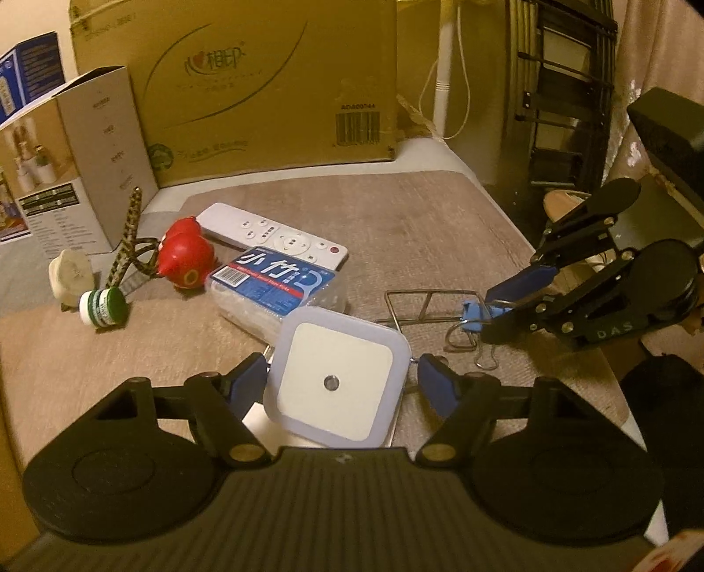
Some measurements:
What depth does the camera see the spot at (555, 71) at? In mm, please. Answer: 673mm.
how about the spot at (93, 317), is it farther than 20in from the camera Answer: No.
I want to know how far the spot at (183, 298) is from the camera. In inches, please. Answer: 9.4in.
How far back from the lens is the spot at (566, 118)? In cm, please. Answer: 78.1cm.
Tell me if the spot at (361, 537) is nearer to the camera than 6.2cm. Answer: Yes.
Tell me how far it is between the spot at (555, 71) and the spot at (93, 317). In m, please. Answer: 1.147m.
